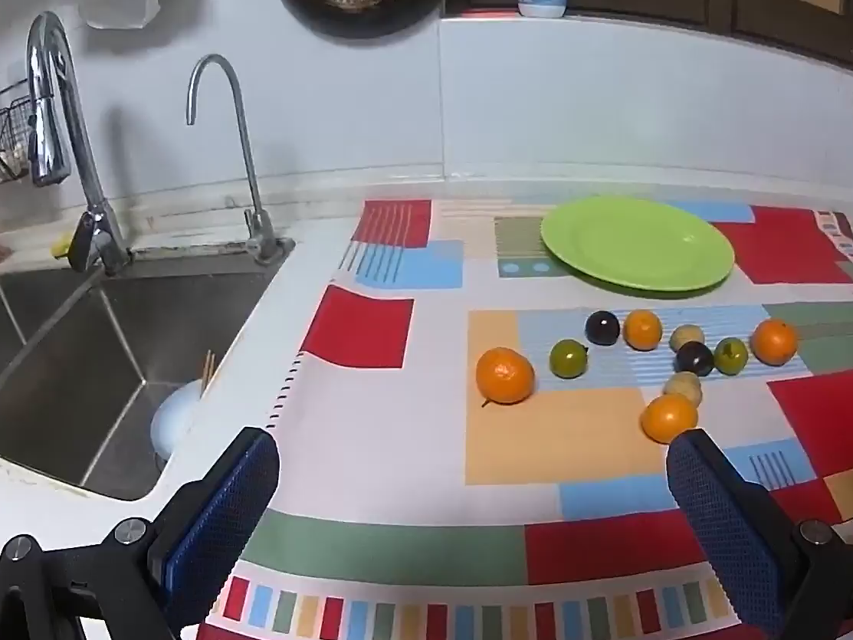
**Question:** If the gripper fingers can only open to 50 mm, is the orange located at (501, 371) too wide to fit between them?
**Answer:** no

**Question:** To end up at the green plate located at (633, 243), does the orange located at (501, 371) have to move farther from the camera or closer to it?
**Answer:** farther

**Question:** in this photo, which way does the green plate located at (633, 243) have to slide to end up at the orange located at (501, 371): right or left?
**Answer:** left

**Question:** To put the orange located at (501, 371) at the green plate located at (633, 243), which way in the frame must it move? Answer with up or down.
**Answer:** up

